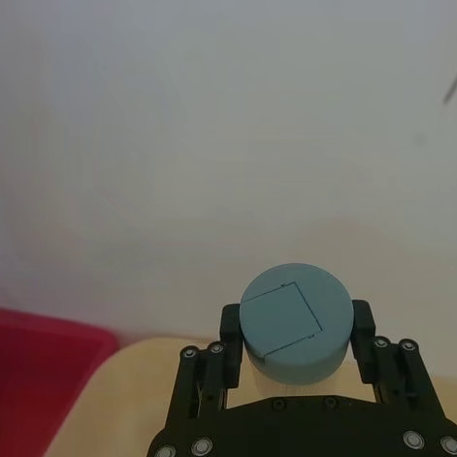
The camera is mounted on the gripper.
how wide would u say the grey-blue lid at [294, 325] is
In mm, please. ~47 millimetres.
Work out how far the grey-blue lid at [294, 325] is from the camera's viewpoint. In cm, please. ~15.9 centimetres.
